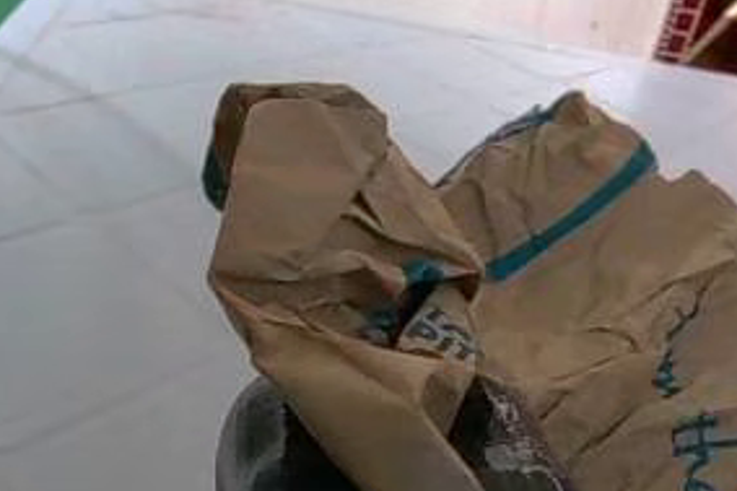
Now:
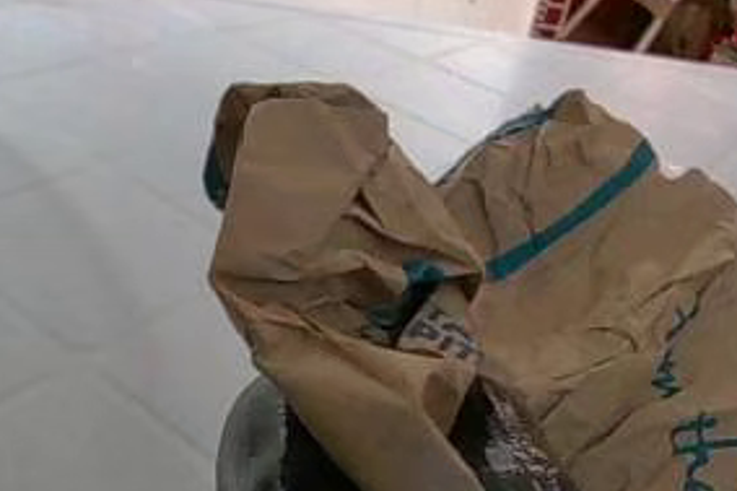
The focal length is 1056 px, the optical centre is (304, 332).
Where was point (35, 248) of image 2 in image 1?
[196, 242]
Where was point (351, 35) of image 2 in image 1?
[485, 54]
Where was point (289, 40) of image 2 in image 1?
[425, 57]
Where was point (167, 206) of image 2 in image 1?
hidden
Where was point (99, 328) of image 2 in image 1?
hidden
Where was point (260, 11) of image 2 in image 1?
[397, 29]
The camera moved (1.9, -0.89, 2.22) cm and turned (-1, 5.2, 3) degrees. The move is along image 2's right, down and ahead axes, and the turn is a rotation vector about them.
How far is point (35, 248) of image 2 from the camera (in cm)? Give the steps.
Match in image 1: (196, 242)
Lens distortion: small
With the camera's turn undone = (196, 242) rotated by (1, -5.2, -3) degrees = (93, 230)
Parallax in x = 93 − 35 = 58 px
Pixels from centre = 93 − 304 = -211 px
Depth = (focal length × move right − pixels from centre × move ahead) ÷ parallax = (1056 × 1.9 − (-211) × 2.22) ÷ 58 = (2006.4 − (-468.42)) ÷ 58 = 2474.82 ÷ 58 = 42.7 cm
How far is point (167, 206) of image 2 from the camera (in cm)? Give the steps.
Match in image 1: hidden, so can't triangulate
Depth by eye ≈ 47.6 cm
